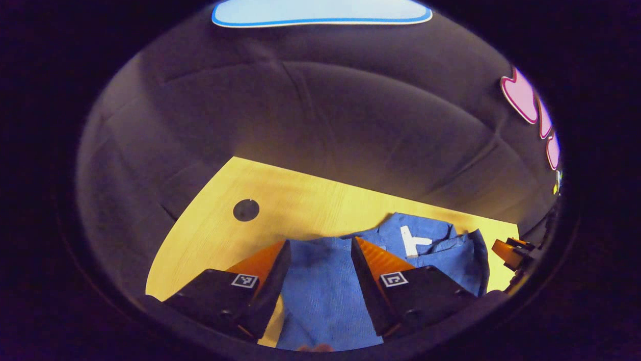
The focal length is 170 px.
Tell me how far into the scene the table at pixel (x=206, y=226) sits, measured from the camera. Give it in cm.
About 30 centimetres from the camera.

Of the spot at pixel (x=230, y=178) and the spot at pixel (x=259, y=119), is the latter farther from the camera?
nope

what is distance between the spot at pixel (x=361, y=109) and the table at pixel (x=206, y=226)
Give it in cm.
Roughly 41 centimetres in a straight line.

